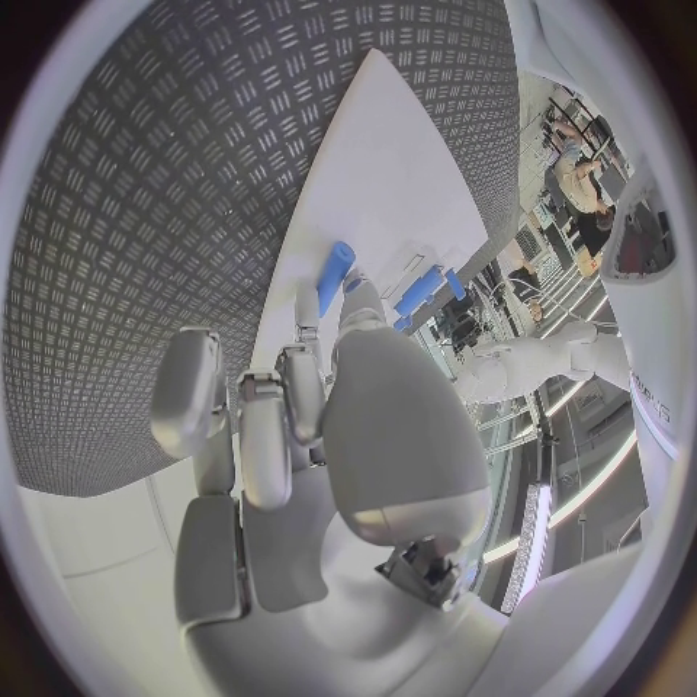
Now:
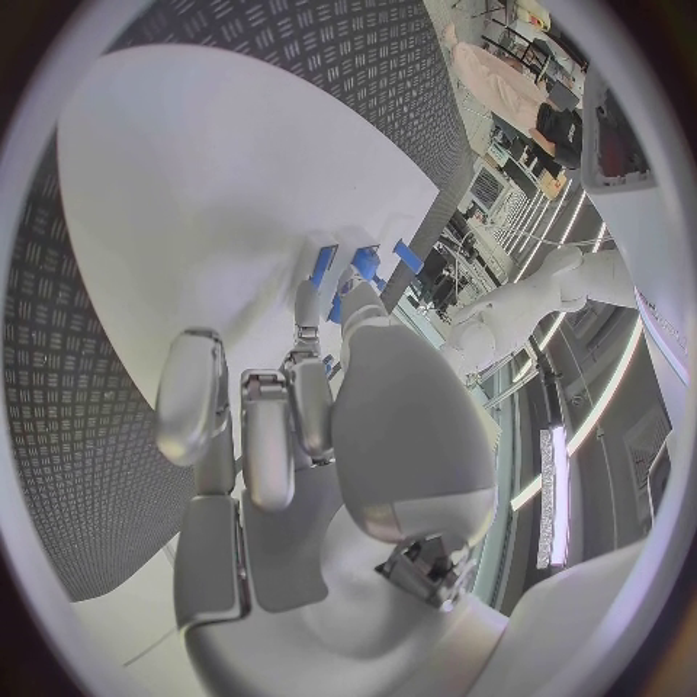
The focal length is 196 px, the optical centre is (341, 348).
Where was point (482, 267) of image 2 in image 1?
[507, 319]
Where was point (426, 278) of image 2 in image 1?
[450, 312]
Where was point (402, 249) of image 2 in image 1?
[452, 277]
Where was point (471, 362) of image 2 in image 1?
[482, 392]
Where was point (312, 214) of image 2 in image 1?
[420, 226]
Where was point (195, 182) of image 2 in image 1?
[390, 174]
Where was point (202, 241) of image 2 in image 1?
[372, 210]
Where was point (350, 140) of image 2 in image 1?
[456, 189]
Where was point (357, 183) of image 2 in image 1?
[448, 217]
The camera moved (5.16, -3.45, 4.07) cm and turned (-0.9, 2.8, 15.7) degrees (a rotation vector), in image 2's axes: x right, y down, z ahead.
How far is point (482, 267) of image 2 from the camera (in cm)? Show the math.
Match in image 1: (507, 319)
Lens distortion: too large to triangulate
Estimated depth ≈ 66.7 cm
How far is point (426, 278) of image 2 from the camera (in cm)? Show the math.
Match in image 1: (450, 312)
Lens distortion: too large to triangulate
Estimated depth ≈ 169.0 cm
